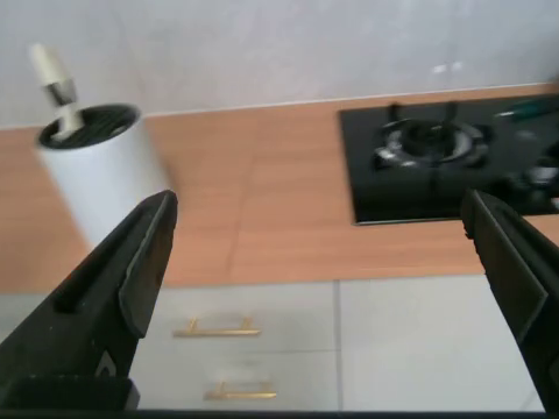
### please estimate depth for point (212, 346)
28.0 in

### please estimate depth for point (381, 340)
27.0 in

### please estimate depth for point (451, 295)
22.7 in

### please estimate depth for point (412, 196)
25.3 in

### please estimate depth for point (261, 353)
28.5 in

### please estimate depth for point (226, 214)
26.4 in

